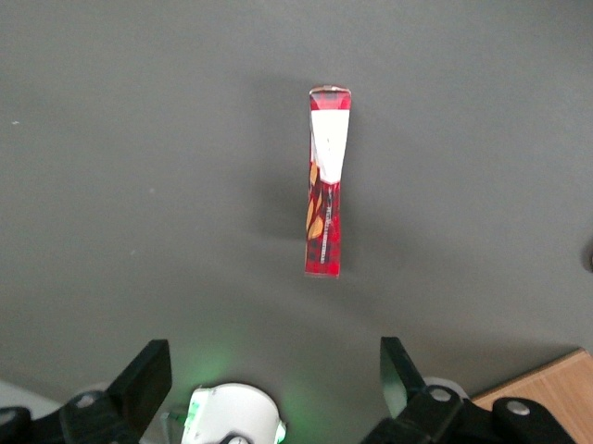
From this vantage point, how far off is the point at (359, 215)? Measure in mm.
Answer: 507 millimetres
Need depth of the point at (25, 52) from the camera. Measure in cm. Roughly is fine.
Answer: 46 centimetres
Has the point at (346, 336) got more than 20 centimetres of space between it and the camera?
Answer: yes
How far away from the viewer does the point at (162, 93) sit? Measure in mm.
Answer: 467 millimetres
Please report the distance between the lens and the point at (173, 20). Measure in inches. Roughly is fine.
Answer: 17 inches
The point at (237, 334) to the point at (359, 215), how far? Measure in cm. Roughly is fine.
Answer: 29 centimetres
